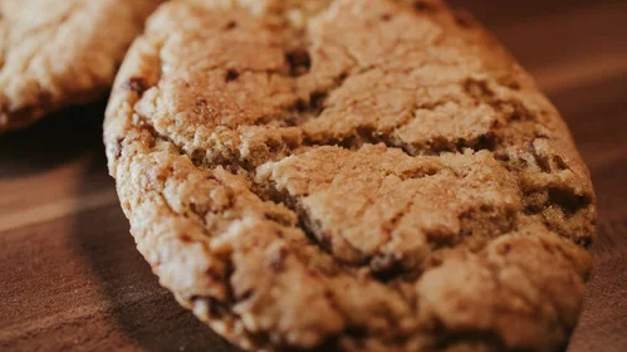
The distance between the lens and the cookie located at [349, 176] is 15 centimetres.
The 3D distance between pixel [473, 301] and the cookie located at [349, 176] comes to 3 centimetres.
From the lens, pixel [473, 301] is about 14 centimetres away.
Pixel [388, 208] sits 15 centimetres from the camera.
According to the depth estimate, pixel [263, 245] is 14 centimetres from the camera.
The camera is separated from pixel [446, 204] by 15 centimetres.
